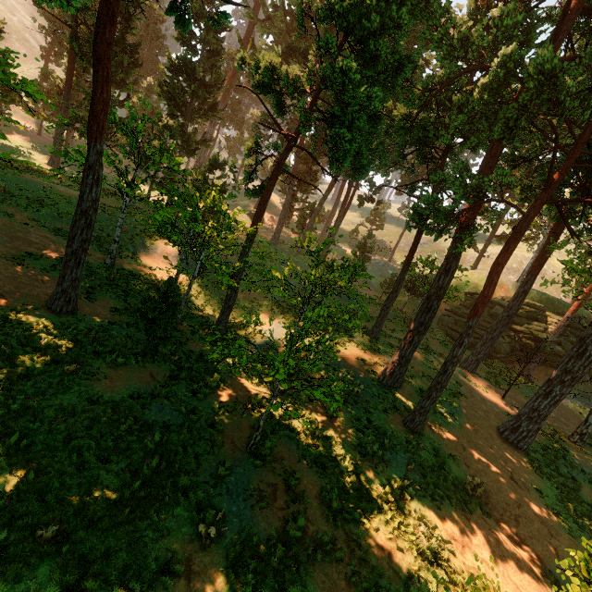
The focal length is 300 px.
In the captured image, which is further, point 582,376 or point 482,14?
point 482,14

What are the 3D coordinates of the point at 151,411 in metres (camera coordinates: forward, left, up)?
(10.01, 4.89, -3.89)

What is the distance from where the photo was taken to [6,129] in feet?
123

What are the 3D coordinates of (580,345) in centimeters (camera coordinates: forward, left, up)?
(1434, -1378, -240)

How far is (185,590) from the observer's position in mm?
6105

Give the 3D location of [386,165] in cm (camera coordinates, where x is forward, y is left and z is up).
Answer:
(2084, -635, 922)

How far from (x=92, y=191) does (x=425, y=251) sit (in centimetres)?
5935

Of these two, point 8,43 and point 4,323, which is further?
point 8,43

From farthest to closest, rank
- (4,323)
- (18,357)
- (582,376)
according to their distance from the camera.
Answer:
1. (582,376)
2. (4,323)
3. (18,357)

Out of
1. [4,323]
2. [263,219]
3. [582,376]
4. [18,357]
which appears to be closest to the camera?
[18,357]

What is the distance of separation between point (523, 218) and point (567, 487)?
43.3 feet

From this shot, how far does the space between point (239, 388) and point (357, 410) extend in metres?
5.81

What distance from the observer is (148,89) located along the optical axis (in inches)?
1806

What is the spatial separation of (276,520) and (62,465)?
569 cm

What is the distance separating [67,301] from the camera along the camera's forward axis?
12.9 metres

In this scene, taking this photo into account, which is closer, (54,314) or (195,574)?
(195,574)

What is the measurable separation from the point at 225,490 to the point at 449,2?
20858 millimetres

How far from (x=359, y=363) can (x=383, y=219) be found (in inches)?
1798

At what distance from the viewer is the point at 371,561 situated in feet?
26.3

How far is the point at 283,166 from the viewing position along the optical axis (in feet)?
56.7

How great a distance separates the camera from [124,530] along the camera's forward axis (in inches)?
264

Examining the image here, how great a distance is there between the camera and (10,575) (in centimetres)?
534

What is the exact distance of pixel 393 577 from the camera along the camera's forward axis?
25.9 ft
